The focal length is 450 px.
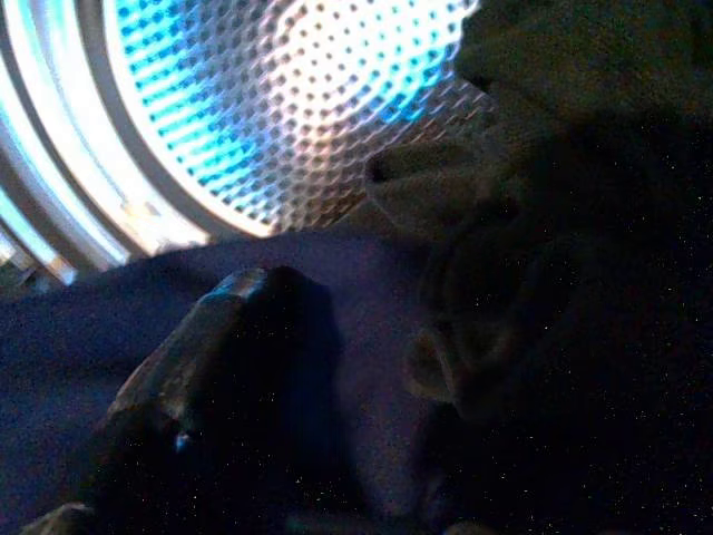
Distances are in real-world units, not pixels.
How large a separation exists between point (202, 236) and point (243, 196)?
0.056 m

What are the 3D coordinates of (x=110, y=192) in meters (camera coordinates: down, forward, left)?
(-0.060, 0.403, 0.220)

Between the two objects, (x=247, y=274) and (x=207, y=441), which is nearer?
(x=207, y=441)

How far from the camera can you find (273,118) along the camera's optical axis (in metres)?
0.391

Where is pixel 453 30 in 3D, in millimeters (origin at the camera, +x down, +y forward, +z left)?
(-178, 351, -75)

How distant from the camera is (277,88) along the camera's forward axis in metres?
0.382

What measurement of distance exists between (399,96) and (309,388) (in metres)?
0.324

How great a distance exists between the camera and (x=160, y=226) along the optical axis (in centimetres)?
41.7

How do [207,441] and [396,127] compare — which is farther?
[396,127]

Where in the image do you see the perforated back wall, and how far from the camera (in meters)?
(280,100), 0.384 meters

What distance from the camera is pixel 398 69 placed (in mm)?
365

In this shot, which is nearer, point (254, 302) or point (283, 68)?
point (254, 302)

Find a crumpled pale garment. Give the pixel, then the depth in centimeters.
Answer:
[535,167], 10.5 centimeters

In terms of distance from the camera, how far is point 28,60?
35.9 cm

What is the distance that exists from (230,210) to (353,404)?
35.9cm

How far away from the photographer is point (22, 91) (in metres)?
0.362

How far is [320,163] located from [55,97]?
22.4 centimetres

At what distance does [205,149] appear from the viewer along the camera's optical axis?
1.325 ft

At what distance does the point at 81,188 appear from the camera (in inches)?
15.47
